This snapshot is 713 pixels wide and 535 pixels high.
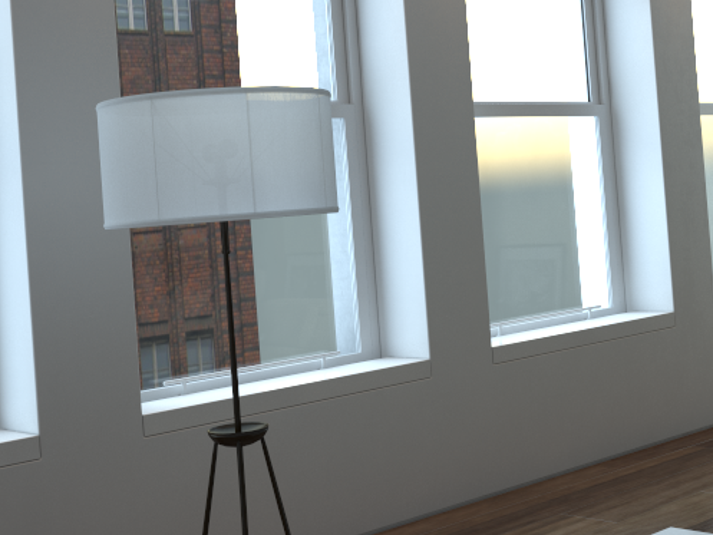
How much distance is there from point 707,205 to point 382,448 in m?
3.19

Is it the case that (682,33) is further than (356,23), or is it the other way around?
(682,33)

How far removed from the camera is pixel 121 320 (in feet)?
15.4

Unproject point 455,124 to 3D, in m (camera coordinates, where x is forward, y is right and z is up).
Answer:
(5.79, 0.45, 0.66)

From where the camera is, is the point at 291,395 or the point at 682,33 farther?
the point at 682,33

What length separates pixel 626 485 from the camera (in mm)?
5872

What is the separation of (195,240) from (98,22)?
1.05 metres

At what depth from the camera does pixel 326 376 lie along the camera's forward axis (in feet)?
17.6

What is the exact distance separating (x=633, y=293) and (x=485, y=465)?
169cm

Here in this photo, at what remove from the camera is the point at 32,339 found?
4474 mm

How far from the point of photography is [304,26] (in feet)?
18.7

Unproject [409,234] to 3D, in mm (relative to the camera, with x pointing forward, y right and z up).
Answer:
(5700, 239, 148)

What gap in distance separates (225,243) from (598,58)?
3752 mm

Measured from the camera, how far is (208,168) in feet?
11.6

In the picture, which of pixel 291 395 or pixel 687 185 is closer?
pixel 291 395

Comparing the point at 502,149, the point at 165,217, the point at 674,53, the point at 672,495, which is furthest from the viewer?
the point at 674,53

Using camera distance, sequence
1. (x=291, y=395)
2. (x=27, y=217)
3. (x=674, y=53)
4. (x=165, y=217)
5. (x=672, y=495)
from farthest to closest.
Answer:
(x=674, y=53)
(x=672, y=495)
(x=291, y=395)
(x=27, y=217)
(x=165, y=217)

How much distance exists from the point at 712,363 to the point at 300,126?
164 inches

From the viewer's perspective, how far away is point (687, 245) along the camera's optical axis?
22.8ft

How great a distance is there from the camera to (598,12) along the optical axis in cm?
700

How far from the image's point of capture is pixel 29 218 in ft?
14.6

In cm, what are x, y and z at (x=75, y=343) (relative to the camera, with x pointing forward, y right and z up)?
(457, -98, -26)

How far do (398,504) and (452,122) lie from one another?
5.60 feet
